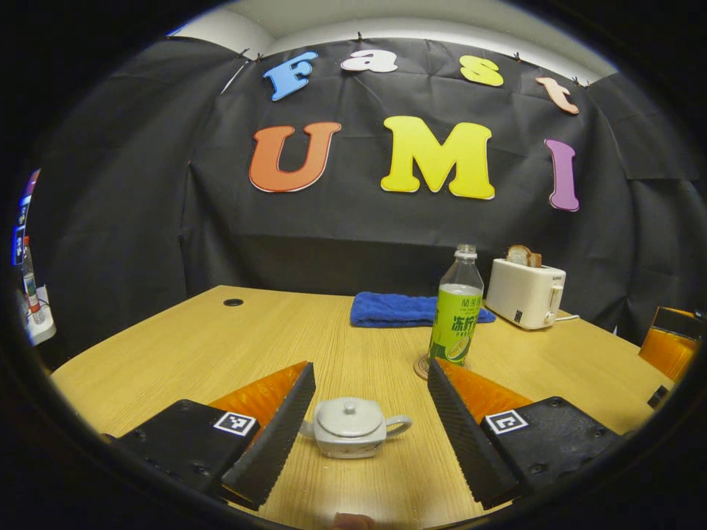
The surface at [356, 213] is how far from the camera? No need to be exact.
27 inches
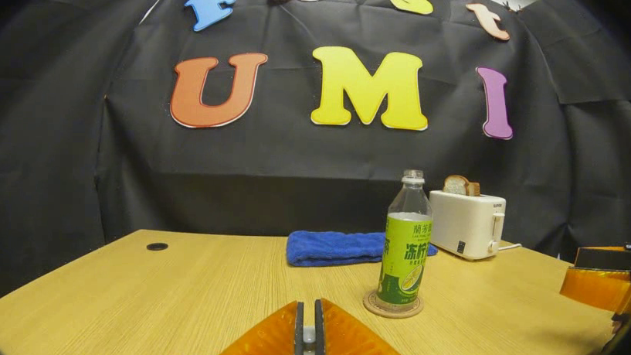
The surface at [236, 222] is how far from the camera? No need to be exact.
26 inches
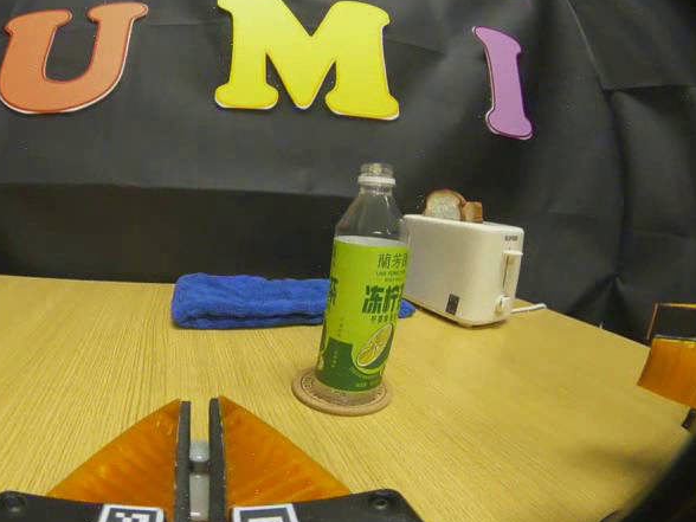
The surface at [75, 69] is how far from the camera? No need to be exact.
19 inches
